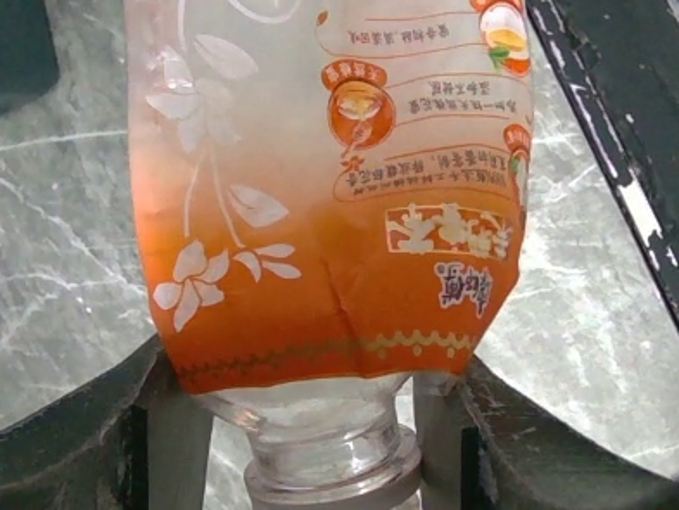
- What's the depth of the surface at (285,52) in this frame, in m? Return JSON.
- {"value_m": 0.110}
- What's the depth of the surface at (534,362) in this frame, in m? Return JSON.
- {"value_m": 0.416}
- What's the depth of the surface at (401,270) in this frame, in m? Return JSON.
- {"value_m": 0.103}
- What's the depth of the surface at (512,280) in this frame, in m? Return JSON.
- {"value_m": 0.111}
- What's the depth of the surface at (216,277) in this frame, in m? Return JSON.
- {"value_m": 0.103}
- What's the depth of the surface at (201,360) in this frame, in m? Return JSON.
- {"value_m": 0.104}
